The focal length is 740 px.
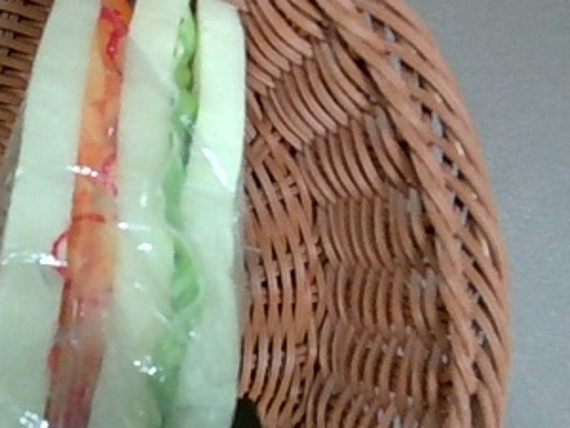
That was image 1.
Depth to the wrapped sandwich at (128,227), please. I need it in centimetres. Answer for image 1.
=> 14.5
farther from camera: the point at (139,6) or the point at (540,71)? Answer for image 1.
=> point at (540,71)
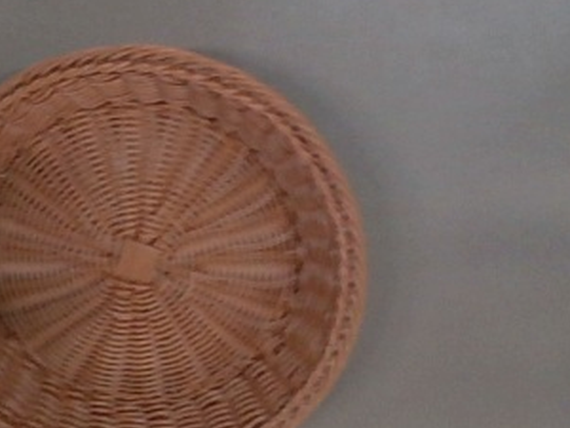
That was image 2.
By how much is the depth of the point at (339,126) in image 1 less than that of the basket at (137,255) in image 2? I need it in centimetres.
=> 31.1
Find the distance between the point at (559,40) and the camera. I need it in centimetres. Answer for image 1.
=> 23.9
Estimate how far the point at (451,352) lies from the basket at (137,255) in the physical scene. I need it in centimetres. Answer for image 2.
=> 23.8
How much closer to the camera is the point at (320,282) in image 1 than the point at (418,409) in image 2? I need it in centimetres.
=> 34.2
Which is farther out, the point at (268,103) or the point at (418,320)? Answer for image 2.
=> point at (418,320)
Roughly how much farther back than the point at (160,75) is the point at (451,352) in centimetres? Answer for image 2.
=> 11.9
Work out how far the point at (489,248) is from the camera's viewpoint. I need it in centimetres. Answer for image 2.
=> 54.4
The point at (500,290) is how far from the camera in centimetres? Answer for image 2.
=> 55.3
